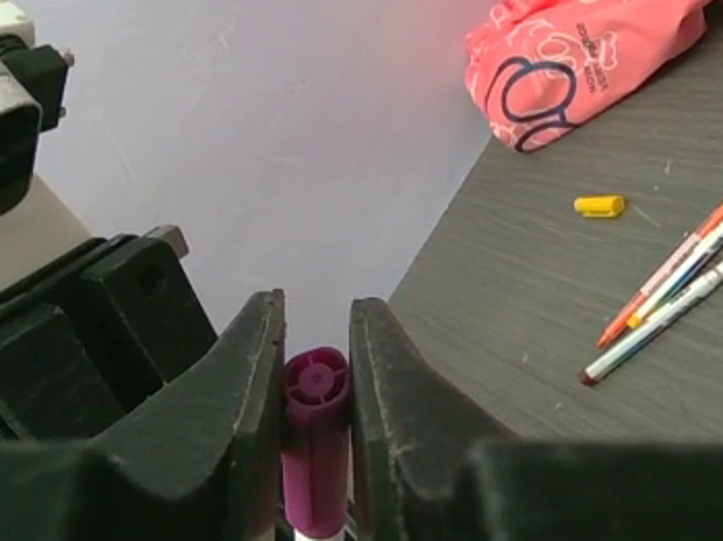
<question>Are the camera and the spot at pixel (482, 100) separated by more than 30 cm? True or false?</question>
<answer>True</answer>
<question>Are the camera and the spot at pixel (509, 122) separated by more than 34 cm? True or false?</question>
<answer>True</answer>
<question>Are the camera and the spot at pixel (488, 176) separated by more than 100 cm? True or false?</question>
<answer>False</answer>
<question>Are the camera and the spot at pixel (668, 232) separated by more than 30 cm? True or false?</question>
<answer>True</answer>
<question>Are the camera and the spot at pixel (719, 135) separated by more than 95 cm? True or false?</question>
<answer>False</answer>
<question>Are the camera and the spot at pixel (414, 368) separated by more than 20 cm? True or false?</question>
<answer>False</answer>
